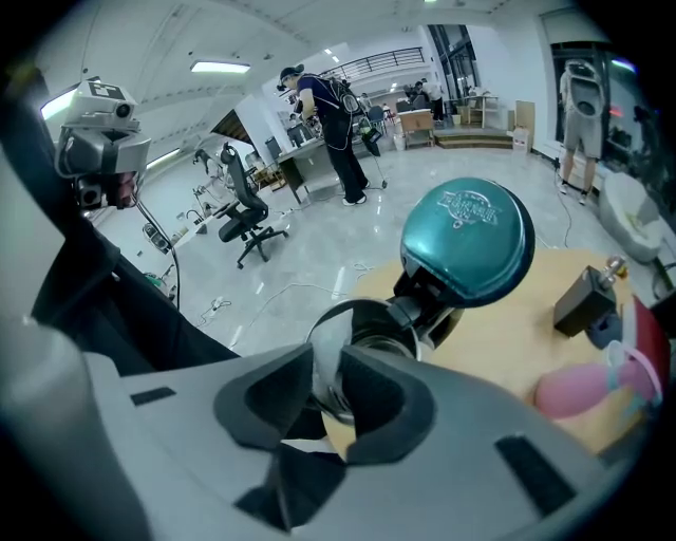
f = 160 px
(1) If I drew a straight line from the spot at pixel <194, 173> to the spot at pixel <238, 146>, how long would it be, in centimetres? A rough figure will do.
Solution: ~179 cm
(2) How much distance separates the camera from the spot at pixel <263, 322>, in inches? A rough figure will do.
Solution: ~42 in
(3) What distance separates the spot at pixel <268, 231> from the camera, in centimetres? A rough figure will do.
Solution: ~196 cm
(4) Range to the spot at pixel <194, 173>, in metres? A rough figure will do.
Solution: ~2.78 m
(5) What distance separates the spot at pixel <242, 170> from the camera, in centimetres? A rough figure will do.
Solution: ~122 cm
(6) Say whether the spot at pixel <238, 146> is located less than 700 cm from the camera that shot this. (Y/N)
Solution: Y
